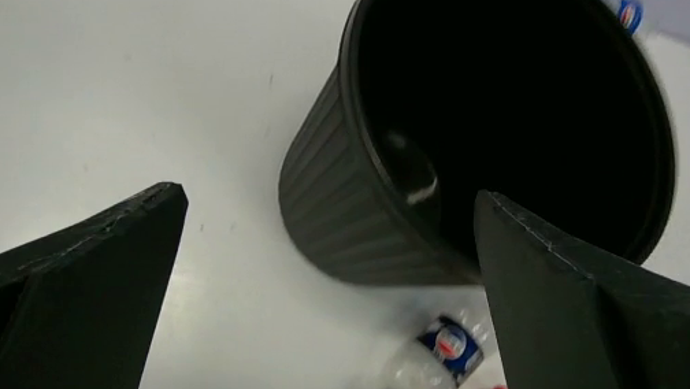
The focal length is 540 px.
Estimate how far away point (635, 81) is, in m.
0.387
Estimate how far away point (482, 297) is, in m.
0.567
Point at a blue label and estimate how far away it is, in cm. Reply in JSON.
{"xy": [446, 339], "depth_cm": 48.8}
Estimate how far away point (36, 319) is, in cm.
8.2
